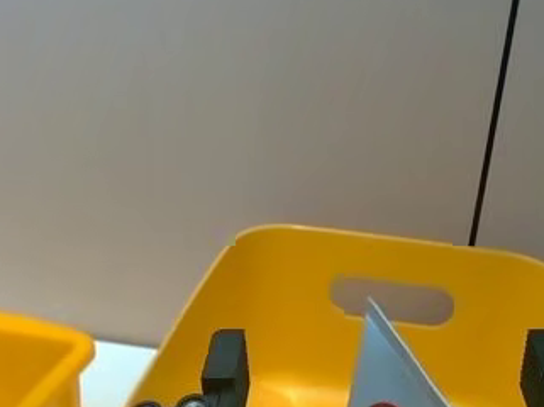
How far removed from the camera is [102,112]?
43.7 cm

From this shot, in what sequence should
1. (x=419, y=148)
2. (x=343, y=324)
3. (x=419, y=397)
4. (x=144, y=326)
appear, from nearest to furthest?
(x=419, y=397)
(x=419, y=148)
(x=343, y=324)
(x=144, y=326)

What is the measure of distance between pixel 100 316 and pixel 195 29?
222 mm

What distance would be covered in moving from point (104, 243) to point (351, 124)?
0.630ft

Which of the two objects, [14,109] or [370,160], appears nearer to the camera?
[370,160]

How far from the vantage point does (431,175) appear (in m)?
0.409

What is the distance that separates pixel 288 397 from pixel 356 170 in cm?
15.8

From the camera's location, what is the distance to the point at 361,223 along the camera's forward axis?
43.0cm

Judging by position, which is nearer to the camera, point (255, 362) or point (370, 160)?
point (370, 160)

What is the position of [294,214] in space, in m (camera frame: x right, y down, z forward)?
(0.015, 0.007, 0.438)

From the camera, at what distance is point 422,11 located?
37.5 cm

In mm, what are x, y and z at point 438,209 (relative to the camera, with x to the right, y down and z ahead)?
(106, 4, 416)

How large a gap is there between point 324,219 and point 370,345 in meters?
0.223

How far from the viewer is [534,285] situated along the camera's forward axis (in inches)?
15.45

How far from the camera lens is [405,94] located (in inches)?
15.51

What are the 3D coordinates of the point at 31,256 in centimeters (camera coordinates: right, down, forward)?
(-16.9, 3.8, 49.0)

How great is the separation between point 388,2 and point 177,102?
0.471ft

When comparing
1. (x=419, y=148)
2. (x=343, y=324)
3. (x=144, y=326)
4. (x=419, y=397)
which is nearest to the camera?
(x=419, y=397)

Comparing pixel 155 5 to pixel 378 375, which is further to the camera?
pixel 155 5

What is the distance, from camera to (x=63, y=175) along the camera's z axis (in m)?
0.460

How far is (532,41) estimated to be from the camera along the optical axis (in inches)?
14.46

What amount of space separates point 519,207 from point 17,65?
32.7 centimetres

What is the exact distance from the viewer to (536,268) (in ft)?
1.282
